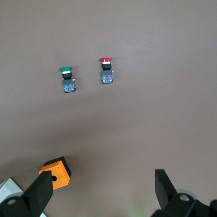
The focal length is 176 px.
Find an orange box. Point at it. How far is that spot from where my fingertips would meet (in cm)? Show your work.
Where the fingertips would meet: at (103, 172), depth ≈ 16.4 cm
Orange box: at (55, 173), depth ≈ 57.2 cm
Forward = object depth − fingertip depth = 57.2 − 16.4 = 40.8 cm
Right of the fingertips ≈ -18.7 cm
Down from the fingertips ≈ 15.0 cm
Distance = √(forward² + right² + down²) = √(40.8² + (-18.7)² + 15.0²) = 47.3 cm
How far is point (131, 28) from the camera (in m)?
0.544
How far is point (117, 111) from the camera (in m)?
0.601
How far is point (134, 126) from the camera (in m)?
0.615
